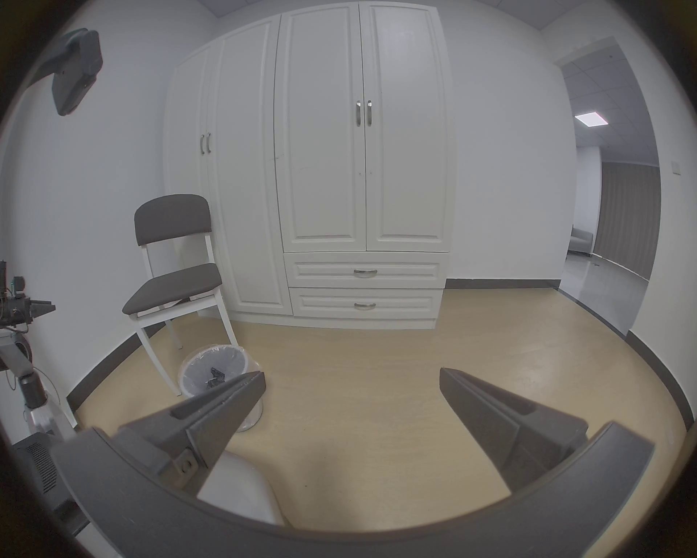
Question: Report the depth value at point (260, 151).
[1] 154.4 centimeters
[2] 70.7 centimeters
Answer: [2] 70.7 centimeters

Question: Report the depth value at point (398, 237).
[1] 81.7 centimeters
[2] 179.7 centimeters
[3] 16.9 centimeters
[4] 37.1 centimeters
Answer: [1] 81.7 centimeters

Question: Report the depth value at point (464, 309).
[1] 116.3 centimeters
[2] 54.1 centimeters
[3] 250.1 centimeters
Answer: [1] 116.3 centimeters

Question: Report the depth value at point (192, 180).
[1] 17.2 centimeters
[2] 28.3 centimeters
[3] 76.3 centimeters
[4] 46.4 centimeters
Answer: [3] 76.3 centimeters

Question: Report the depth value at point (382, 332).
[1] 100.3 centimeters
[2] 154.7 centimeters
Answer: [1] 100.3 centimeters

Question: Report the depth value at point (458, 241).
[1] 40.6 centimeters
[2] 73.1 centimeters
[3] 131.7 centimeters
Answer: [3] 131.7 centimeters

